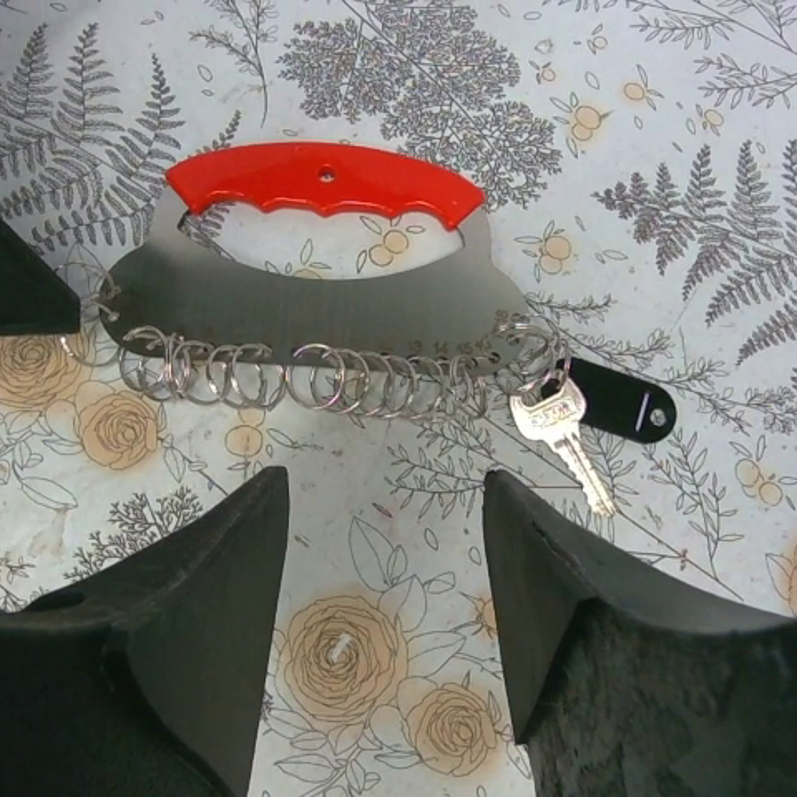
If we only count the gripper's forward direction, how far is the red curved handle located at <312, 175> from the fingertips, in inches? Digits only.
5.4

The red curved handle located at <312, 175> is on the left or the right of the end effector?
left

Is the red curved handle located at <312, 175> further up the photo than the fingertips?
yes

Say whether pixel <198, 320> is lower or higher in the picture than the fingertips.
higher

